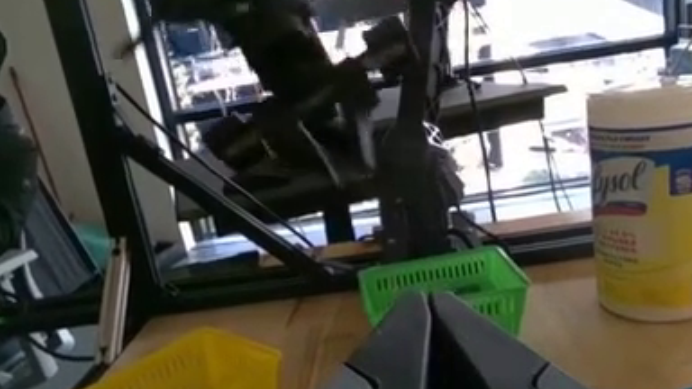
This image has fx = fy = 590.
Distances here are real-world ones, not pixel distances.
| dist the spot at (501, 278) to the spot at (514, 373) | 518 mm |
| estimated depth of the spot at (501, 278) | 567 mm |
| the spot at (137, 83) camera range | 3366 mm |
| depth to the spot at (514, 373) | 69 mm |
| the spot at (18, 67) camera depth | 3245 mm |
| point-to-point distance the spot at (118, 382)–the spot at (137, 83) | 3150 mm |
